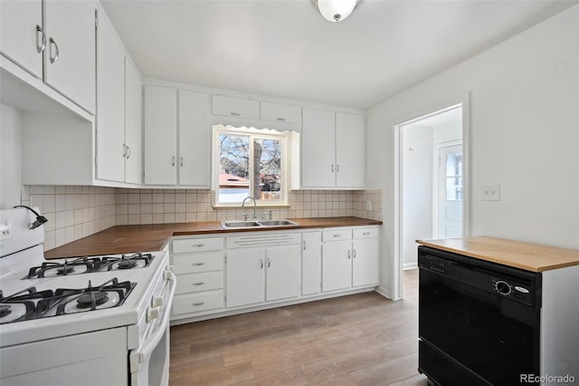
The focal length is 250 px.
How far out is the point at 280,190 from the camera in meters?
3.27

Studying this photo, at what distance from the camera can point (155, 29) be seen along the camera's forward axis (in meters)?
1.66

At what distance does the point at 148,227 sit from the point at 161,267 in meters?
1.32

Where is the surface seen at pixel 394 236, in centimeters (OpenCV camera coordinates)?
(121, 50, 283)

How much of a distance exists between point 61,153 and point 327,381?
2.09 m

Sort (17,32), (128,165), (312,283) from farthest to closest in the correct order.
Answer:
(312,283), (128,165), (17,32)

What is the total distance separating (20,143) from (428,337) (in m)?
2.59

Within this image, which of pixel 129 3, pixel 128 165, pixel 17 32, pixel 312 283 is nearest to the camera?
pixel 17 32

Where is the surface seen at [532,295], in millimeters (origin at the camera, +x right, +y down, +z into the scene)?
(1072, 453, 1087)

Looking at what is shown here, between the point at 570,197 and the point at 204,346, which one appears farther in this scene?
the point at 204,346

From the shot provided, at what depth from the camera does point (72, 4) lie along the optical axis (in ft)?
3.76

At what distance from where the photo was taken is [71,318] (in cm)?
72

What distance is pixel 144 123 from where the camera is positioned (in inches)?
93.0

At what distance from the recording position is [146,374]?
2.78 ft

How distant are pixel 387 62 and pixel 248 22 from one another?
1.21 m

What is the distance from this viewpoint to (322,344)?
199cm

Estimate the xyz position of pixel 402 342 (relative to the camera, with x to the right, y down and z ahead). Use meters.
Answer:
(0.93, 1.23, 2.03)

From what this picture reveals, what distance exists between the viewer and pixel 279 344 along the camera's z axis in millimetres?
1993

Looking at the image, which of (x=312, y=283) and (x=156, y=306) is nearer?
(x=156, y=306)

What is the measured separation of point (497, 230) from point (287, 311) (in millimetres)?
1971

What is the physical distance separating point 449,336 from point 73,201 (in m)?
2.60

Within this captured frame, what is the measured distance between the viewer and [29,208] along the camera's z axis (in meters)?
1.25

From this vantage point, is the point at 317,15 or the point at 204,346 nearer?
the point at 317,15
